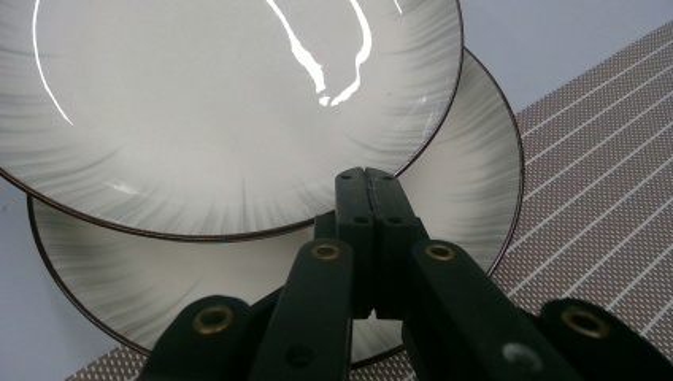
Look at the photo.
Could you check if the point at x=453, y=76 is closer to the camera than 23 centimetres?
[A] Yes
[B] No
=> [A]
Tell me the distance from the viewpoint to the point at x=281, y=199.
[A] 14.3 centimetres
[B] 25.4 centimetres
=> [A]
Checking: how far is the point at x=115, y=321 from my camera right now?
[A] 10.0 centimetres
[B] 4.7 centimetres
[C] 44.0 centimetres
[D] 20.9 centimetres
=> [A]
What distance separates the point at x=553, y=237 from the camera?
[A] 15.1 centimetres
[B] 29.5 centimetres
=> [A]
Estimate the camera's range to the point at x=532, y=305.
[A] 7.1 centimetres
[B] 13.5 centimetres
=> [B]
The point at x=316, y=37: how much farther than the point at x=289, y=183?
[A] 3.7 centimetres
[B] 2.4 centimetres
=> [A]
